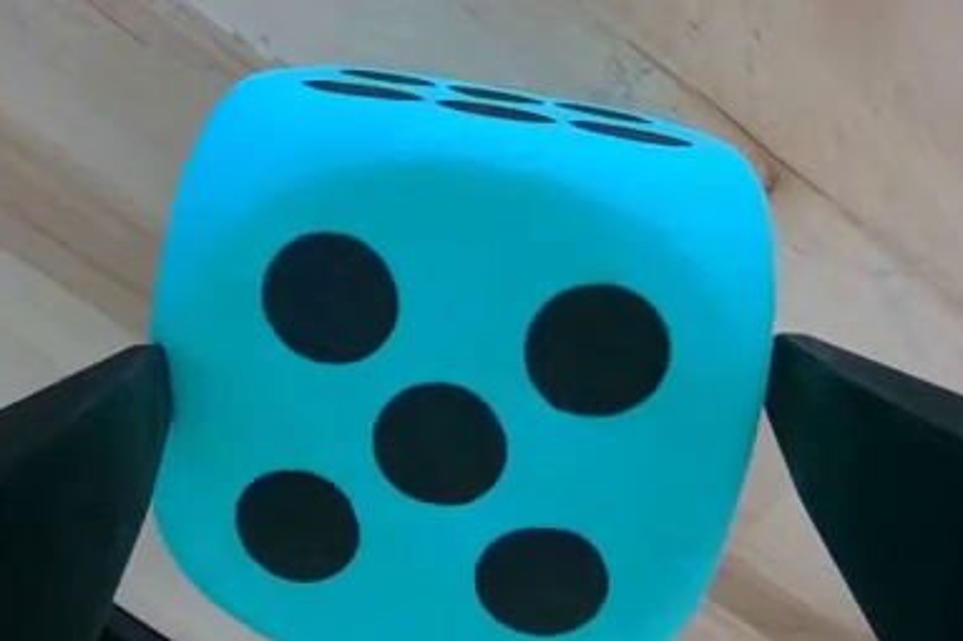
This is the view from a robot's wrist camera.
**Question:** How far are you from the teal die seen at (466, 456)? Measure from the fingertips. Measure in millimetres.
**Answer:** 10

